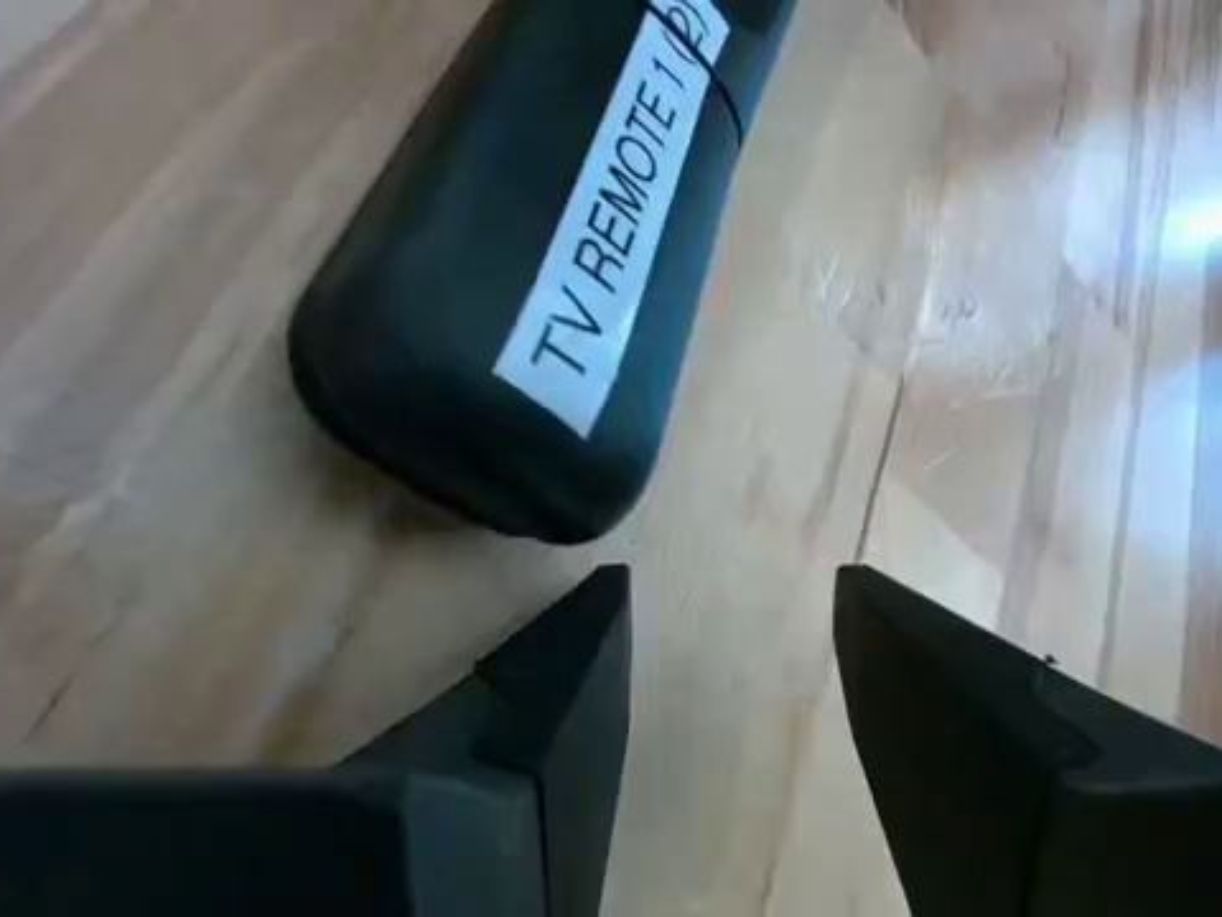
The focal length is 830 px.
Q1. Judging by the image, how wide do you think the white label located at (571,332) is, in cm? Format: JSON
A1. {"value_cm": 1.2}

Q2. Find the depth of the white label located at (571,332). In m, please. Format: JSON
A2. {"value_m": 0.092}

